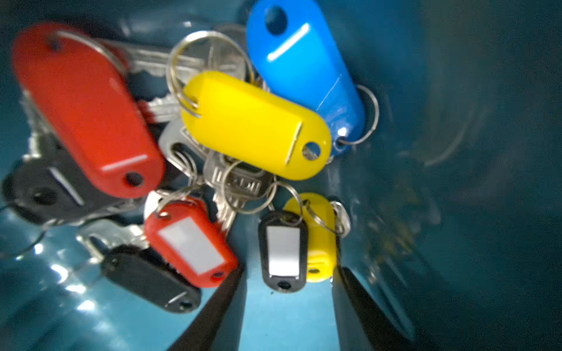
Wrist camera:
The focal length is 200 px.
**Question:** If the red tag at x=188, y=240 had to go to where the black tag at x=284, y=238 is, what would the move be in the camera's left/right, up/down and forward/back directions?
**Answer:** 38 mm right; 2 mm up; 2 mm back

**Question:** Is the black tag at x=284, y=238 narrower than 30 mm or not?
**Answer:** Yes

